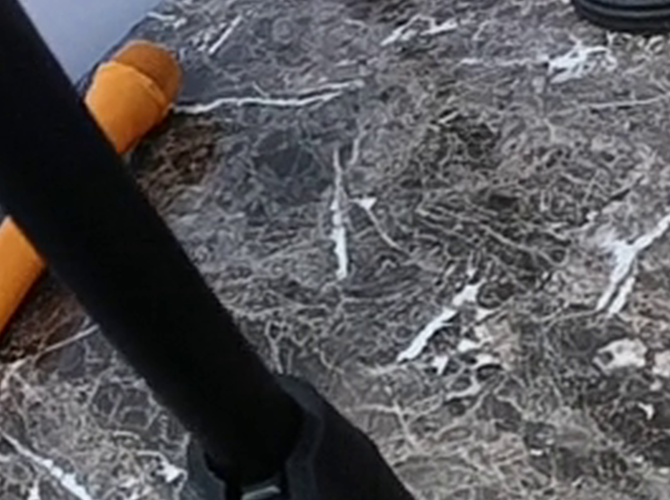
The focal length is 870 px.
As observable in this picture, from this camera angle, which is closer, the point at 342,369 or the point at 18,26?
the point at 18,26

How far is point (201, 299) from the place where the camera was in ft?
0.28

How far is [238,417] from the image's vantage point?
93 mm

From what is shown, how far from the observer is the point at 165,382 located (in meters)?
0.09

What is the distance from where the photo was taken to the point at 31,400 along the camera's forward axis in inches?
15.17

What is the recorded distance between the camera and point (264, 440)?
9.6 cm

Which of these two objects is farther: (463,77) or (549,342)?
(463,77)

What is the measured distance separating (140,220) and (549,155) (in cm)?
27.9

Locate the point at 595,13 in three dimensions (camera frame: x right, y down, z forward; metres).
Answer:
(0.119, -0.105, 0.370)

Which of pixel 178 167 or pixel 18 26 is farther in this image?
pixel 178 167

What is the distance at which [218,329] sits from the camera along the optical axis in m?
0.09

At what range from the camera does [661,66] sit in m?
0.34

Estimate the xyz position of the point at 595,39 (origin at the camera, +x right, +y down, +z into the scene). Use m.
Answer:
(0.118, -0.094, 0.372)

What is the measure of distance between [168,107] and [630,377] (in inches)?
13.28

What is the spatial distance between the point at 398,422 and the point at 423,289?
57mm

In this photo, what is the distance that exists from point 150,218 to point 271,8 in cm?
49.8

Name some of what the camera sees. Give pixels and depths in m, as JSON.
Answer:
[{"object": "stand", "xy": [3, 130], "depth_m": 0.067}]

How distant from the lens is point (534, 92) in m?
0.37
